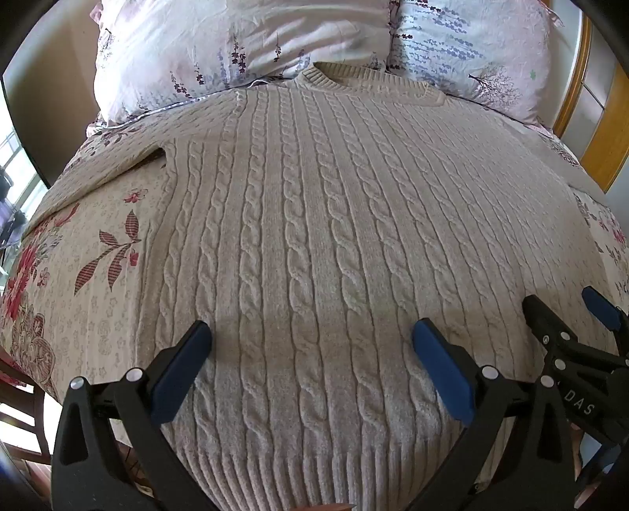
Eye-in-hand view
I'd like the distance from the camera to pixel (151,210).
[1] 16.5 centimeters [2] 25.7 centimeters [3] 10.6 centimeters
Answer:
[1] 16.5 centimeters
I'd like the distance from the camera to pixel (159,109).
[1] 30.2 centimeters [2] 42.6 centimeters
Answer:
[1] 30.2 centimeters
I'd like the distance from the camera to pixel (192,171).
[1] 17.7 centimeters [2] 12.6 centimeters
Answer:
[1] 17.7 centimeters
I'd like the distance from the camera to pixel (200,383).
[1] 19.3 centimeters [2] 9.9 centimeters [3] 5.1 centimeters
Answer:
[2] 9.9 centimeters
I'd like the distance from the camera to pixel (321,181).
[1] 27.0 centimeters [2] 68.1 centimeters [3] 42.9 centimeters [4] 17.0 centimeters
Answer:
[4] 17.0 centimeters
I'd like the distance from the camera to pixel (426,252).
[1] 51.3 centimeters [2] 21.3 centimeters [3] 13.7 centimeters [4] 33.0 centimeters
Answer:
[3] 13.7 centimeters
